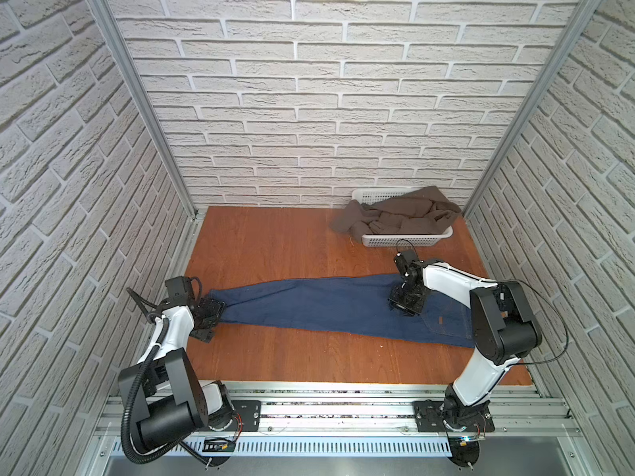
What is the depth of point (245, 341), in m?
0.888
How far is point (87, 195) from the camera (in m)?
0.687
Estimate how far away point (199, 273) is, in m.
1.041
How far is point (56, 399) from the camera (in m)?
0.612
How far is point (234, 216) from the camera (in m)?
1.228
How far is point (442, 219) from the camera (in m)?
1.055
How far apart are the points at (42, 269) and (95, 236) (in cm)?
15.5
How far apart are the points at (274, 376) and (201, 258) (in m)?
0.522
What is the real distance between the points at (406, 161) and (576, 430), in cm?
94.0
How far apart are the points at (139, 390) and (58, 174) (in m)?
0.497
